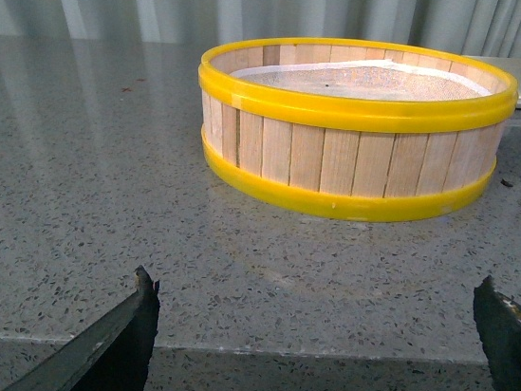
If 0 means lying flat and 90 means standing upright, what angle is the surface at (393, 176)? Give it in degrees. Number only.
89
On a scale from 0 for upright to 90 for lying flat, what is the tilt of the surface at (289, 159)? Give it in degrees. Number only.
1
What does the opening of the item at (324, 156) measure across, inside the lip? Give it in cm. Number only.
21.3
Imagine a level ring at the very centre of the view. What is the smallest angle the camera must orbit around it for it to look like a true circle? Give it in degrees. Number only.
61
